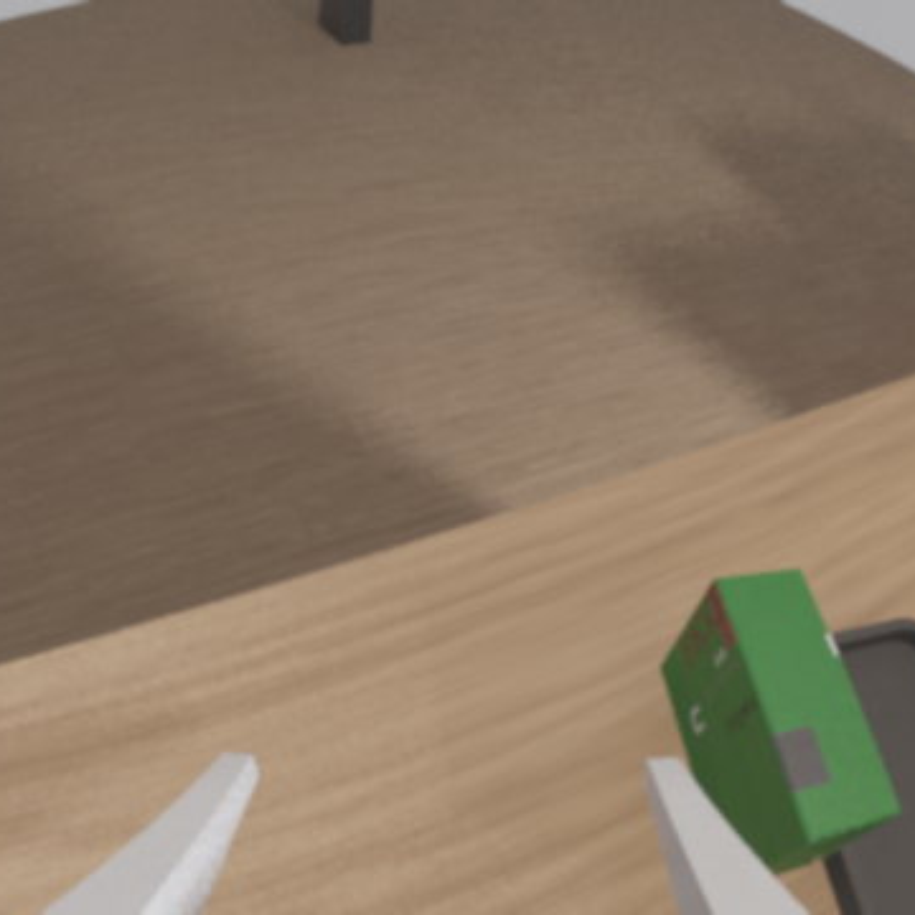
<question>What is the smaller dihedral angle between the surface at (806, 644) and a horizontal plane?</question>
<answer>~0°</answer>
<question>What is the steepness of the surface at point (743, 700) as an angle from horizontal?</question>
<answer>~89°</answer>
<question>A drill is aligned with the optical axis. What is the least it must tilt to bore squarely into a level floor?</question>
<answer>~43°</answer>
